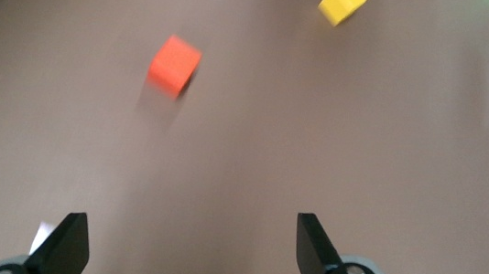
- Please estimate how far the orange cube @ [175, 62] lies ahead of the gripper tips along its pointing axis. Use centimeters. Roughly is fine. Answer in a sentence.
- Ignoring sideways offset, the orange cube @ [175, 62] is ahead of the fingertips along the tool axis by 29 centimeters.
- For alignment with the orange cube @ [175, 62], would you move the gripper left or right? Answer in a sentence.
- The orange cube @ [175, 62] lies to the gripper's left.
